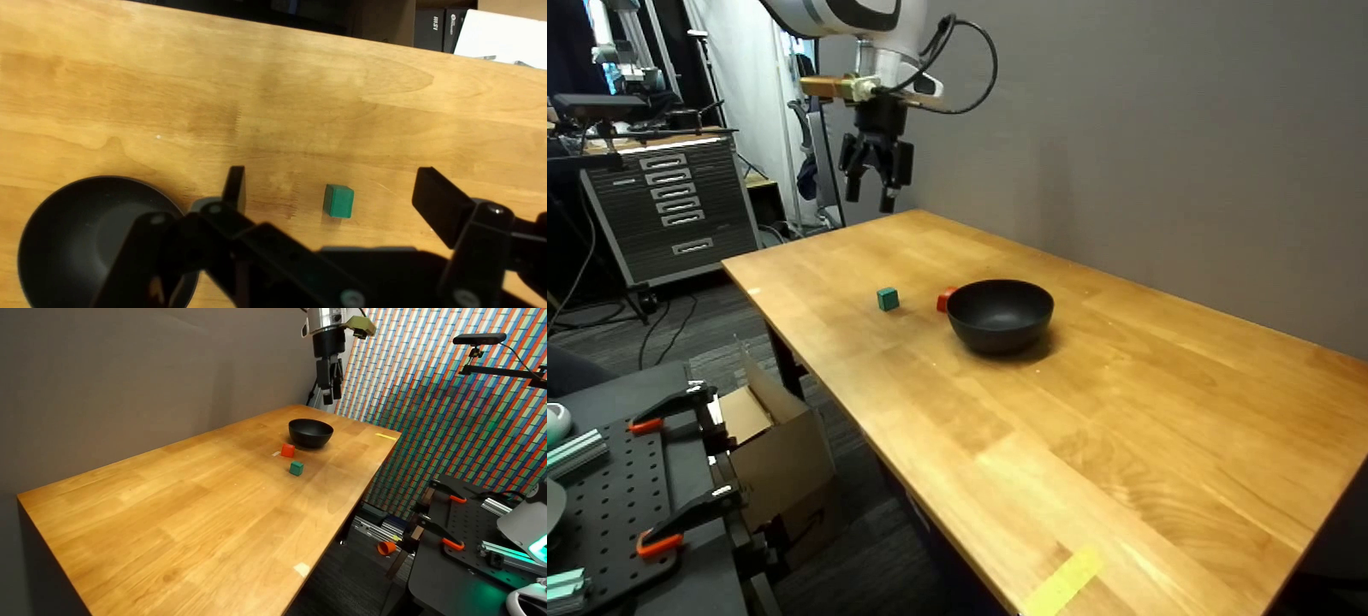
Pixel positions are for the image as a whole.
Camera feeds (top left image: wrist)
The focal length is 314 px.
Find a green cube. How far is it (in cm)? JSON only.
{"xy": [339, 200], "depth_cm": 35.2}
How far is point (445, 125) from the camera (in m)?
0.390
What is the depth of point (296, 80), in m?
0.380
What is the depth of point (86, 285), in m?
0.356
